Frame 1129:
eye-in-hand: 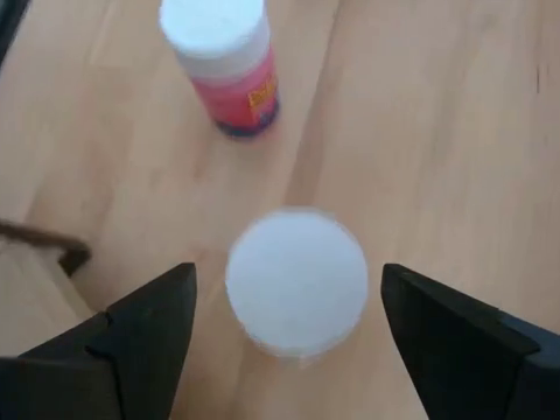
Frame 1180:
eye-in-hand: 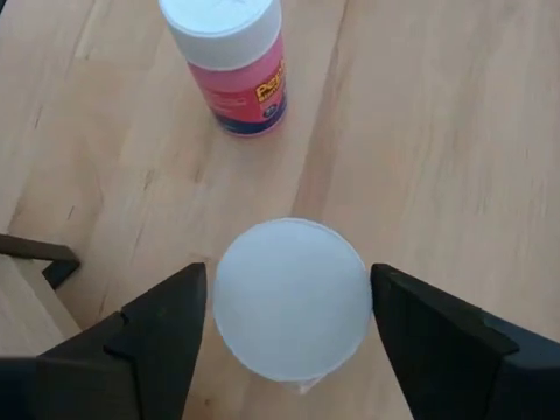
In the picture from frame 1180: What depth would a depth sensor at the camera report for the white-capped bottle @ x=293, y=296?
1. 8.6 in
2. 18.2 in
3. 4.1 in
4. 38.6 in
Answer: 3.
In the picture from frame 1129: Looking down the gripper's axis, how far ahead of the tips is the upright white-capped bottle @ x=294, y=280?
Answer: 0.3 in
